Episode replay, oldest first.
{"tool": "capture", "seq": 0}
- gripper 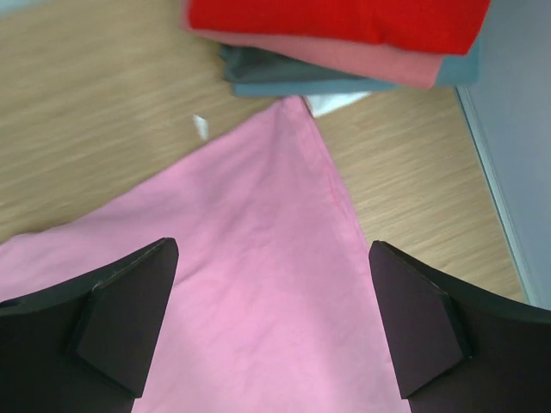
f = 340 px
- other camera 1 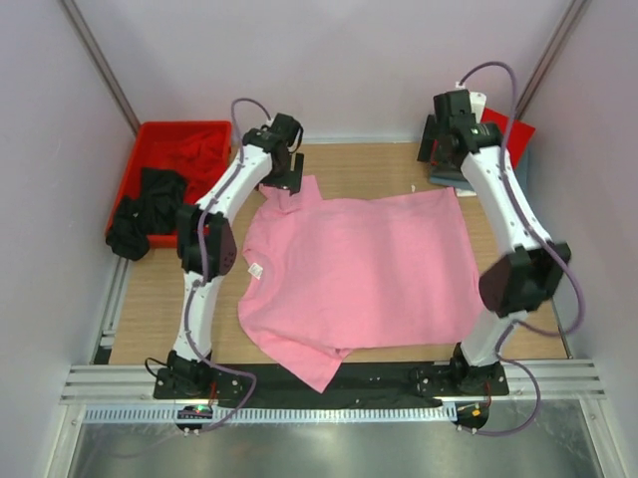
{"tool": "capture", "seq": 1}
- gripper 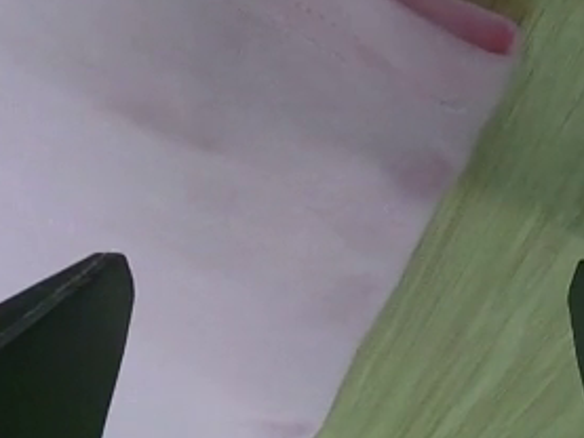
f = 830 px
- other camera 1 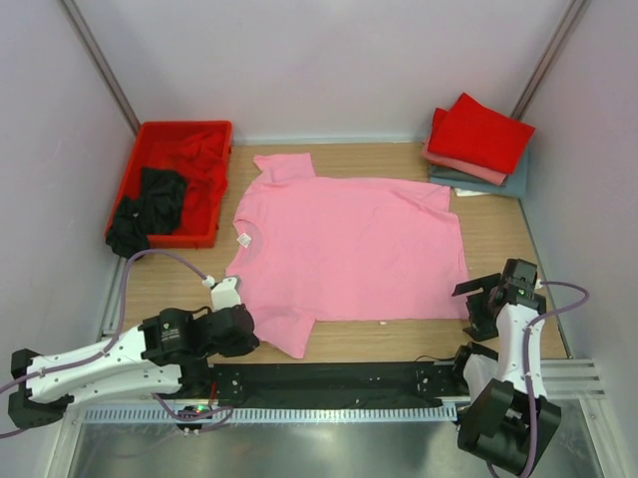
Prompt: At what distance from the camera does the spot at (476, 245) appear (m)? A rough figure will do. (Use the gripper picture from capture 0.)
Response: 0.42

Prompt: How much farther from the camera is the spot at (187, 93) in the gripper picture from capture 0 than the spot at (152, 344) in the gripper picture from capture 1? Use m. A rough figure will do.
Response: 0.12

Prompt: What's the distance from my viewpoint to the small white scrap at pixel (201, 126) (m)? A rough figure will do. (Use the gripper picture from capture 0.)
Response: 0.37

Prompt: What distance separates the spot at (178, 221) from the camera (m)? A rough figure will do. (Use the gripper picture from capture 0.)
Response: 0.37

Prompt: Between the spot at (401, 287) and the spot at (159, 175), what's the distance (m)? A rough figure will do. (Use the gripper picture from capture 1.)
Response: 0.06

